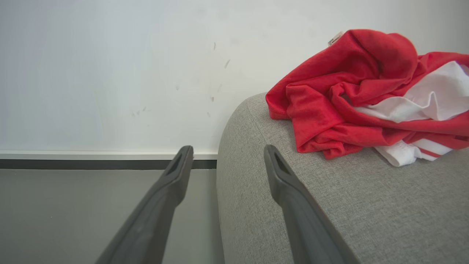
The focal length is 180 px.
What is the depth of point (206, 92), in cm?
45.5
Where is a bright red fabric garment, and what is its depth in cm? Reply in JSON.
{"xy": [365, 70], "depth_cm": 15.6}
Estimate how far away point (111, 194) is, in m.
0.476
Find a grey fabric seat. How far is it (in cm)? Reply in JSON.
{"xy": [396, 208], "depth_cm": 12.5}
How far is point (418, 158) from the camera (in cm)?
16.2
